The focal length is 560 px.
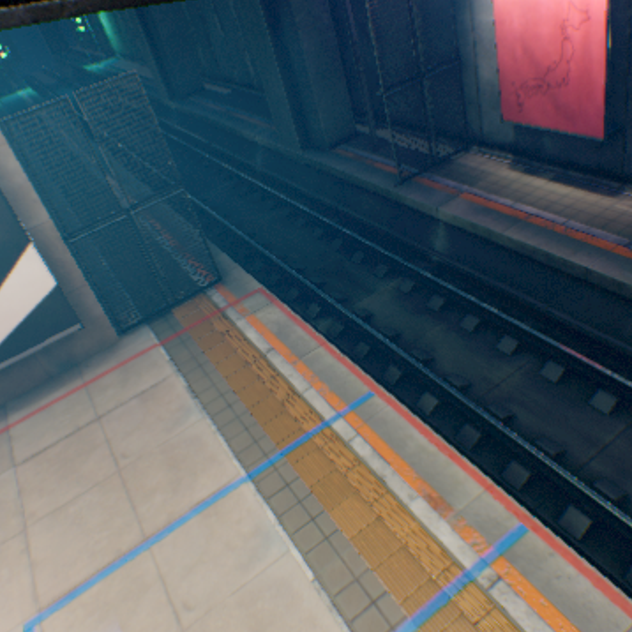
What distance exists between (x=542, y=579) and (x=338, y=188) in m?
12.7

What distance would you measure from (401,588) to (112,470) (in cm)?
498

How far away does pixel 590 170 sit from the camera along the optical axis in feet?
40.6

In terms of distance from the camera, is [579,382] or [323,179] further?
[323,179]

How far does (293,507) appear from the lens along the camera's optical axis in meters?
7.94

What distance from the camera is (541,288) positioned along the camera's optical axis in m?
11.4

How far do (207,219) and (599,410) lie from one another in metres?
13.1

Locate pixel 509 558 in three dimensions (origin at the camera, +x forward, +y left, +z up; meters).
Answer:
(6.72, -2.21, -2.74)

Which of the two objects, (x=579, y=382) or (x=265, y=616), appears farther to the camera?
(x=579, y=382)

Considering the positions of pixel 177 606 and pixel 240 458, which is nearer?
pixel 177 606

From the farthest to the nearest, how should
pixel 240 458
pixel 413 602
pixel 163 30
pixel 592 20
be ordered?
pixel 163 30
pixel 592 20
pixel 240 458
pixel 413 602

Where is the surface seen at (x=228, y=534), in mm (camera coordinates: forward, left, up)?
(7856, 1167, -2872)

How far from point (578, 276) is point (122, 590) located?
9.05 metres

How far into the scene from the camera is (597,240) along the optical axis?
1076 centimetres

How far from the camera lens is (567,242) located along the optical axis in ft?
35.9

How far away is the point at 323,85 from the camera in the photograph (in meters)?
16.7

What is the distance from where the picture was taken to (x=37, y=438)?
34.0 ft

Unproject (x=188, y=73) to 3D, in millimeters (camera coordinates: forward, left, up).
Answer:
(27467, 6432, 12290)

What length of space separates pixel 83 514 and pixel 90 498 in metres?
0.26

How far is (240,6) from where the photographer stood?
1641 cm

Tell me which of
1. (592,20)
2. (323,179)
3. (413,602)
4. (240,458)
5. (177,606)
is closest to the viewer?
(413,602)

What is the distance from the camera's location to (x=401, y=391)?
35.3 ft

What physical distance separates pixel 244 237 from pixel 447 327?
714cm
